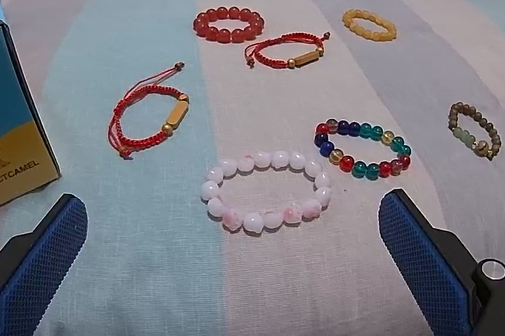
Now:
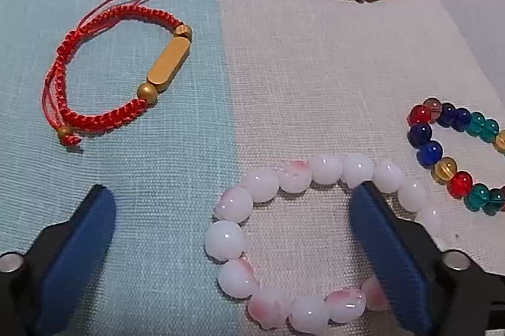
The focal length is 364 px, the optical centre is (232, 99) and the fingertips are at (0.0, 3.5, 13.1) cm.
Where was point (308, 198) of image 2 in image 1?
[254, 174]
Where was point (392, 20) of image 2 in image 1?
[313, 77]
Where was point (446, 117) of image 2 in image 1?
[342, 129]
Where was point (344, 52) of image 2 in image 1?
[278, 100]
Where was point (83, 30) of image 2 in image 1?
[127, 100]
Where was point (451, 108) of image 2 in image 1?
[345, 123]
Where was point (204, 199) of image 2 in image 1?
[200, 175]
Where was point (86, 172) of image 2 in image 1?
[137, 167]
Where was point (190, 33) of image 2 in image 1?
[188, 98]
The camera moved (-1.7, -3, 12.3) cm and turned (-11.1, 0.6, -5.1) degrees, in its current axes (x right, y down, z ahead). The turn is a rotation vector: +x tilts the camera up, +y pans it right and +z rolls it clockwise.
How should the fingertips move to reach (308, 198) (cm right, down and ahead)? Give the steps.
Same point in image 1: (254, 174)
Lens distortion: small
With the camera's turn undone = (254, 174) rotated by (11.1, -0.6, 5.1) degrees = (246, 104)
Disparity in y = 104 - 198 = -94 px
Pixels from centre = 104 - 99 = 5 px
Depth = (focal length · move down - pixels from centre · move ahead) / disparity = (364 · (-3) - 5 · 12.3) / (-94) = (-1092 - 61.5) / (-94) = -1153.5 / (-94) = 12.3 cm
Right of the camera ≈ 2.7 cm
Down from the camera ≈ 3.5 cm
Offset = (right, down, depth) - fingertips = (2.7, 3.5, 12.3) - (0.0, 3.5, 13.1) = (2.7, 0.0, -0.8) cm
Between the fingers? maybe
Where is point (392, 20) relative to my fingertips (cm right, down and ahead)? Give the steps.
Same point in image 1: (313, 77)
Lens distortion: too large to triangulate
Depth ≈ 18.7 cm
Right of the camera ≈ 9.0 cm
Down from the camera ≈ -4.4 cm
Offset = (right, down, depth) - fingertips = (9.0, -4.4, 18.7) - (0.0, 3.5, 13.1) = (9.0, -7.9, 5.6) cm
Between the fingers? no
